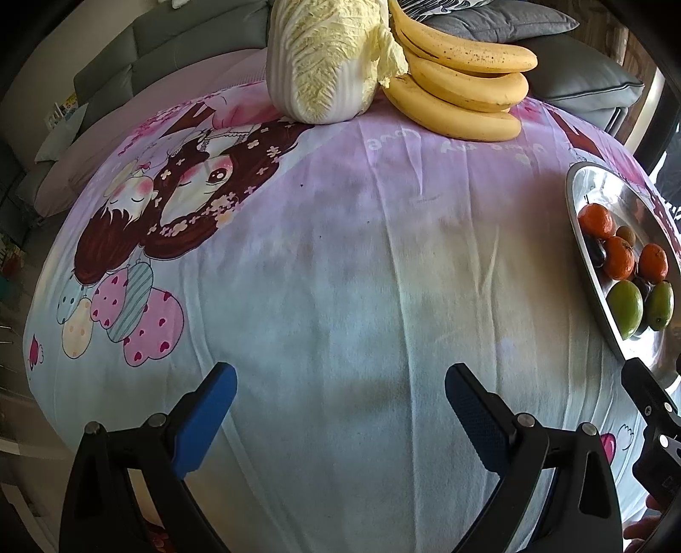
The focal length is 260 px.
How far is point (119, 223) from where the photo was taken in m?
0.211

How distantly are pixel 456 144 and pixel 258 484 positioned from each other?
310 mm

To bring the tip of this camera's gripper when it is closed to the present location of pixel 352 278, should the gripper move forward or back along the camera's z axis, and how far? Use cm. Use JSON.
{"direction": "forward", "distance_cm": 2.7}

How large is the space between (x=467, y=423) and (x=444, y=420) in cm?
3.5

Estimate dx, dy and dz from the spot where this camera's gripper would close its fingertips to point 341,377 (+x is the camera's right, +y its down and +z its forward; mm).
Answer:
(1, 10, 4)

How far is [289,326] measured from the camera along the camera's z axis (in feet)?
0.489

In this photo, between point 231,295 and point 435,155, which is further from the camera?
point 435,155

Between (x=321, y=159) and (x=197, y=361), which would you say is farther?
(x=321, y=159)

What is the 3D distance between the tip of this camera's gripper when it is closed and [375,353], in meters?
0.021

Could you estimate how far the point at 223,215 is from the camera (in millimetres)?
193

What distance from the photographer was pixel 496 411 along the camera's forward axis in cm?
7.0

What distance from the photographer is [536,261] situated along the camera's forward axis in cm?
14.7

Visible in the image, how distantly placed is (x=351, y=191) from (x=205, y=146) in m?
0.194

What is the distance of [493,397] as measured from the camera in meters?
0.078

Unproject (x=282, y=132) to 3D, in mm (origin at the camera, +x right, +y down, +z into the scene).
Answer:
(-60, -168, 232)

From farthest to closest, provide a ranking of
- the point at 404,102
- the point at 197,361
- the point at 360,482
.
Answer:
1. the point at 404,102
2. the point at 197,361
3. the point at 360,482

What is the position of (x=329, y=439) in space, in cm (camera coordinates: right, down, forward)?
(-0.5, 7.7, 12.1)

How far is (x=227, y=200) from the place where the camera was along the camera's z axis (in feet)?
0.653

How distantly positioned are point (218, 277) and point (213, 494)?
146 millimetres

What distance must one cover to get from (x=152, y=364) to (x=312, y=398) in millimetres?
120

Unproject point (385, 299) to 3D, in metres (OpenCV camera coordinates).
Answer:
(0.027, 0.004, 0.150)

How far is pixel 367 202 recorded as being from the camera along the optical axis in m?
0.180

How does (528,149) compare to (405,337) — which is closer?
(405,337)

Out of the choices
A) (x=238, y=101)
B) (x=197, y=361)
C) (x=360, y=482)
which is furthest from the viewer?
(x=238, y=101)

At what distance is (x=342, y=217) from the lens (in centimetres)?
17.7

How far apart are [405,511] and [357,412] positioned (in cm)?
6.5

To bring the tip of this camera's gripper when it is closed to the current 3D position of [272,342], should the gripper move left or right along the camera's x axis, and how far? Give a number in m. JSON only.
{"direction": "left", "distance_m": 0.038}
